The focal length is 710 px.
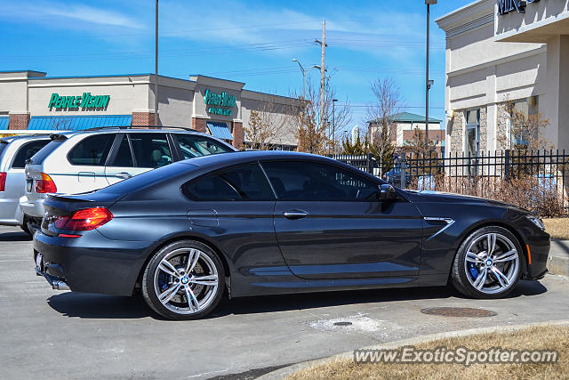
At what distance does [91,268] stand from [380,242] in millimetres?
2687

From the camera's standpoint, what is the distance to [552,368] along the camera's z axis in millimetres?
4414

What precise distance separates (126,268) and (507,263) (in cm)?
385

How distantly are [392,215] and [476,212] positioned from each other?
0.92 meters

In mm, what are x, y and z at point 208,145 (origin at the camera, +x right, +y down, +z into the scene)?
(-1195, -699, 11109)

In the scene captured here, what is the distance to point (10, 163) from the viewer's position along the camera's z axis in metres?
12.4

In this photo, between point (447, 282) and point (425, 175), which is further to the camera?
point (425, 175)

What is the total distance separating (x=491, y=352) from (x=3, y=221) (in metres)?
9.74

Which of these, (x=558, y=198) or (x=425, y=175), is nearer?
(x=558, y=198)

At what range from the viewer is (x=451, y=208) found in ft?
23.2

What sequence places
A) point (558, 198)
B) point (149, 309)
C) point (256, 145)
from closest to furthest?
point (149, 309)
point (558, 198)
point (256, 145)

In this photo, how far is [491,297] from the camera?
722 centimetres

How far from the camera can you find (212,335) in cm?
580

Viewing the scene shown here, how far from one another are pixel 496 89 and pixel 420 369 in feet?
71.7

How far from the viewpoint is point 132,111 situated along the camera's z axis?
156 feet

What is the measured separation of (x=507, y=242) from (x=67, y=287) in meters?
4.32

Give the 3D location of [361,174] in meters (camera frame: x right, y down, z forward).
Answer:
(0.76, -0.15, 7.00)

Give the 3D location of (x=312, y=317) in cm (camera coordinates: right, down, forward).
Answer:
(26, 116, 645)

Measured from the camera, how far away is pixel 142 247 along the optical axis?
609cm

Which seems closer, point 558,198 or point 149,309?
point 149,309

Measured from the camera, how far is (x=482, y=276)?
23.5 ft

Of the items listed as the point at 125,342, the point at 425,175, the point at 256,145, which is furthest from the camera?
the point at 256,145

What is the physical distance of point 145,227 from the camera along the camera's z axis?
6.14 metres
